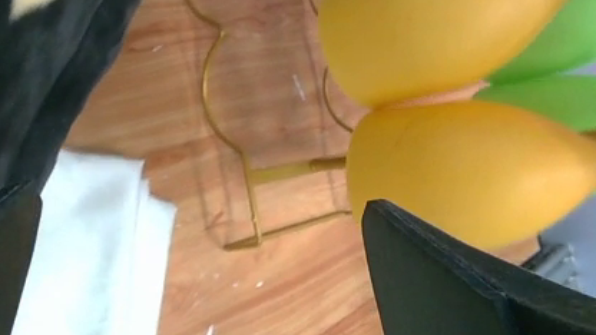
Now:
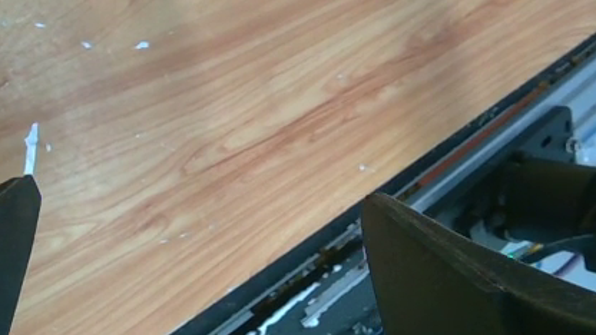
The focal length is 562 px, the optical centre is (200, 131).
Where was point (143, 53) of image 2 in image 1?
[260, 288]
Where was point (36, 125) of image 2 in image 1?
[211, 326]
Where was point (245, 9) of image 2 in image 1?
[308, 262]
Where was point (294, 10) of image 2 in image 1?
[332, 261]
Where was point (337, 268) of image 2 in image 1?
out of view
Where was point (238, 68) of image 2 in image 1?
[304, 294]
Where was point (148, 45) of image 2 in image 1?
[262, 283]
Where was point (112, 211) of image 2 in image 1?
out of view
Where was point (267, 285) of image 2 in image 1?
out of view
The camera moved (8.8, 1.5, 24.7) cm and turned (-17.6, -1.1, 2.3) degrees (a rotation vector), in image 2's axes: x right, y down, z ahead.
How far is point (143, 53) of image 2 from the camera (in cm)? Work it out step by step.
Match in image 1: (260, 288)
Lens distortion: small
With the camera's turn undone = (260, 288) rotated by (17.6, 1.1, -2.3) degrees = (271, 109)
Disparity in x = 271 - 143 = 128 px
Pixels from centre = 271 - 200 = 71 px
Depth = (focal length × move right - pixels from centre × move ahead) / disparity = (562 × 8.8 - 71 × 24.7) / 128 = (4945.6 - 1753.7) / 128 = 3191.9 / 128 = 24.9 cm
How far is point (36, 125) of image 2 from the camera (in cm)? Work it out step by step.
Match in image 1: (211, 326)
Lens distortion: small
With the camera's turn undone = (211, 326) rotated by (17.6, 1.1, -2.3) degrees = (225, 145)
Disparity in x = 225 - 36 = 189 px
Pixels from centre = 225 - 200 = 25 px
Depth = (focal length × move right - pixels from centre × move ahead) / disparity = (562 × 8.8 - 25 × 24.7) / 189 = (4945.6 - 617.5) / 189 = 4328.1 / 189 = 22.9 cm
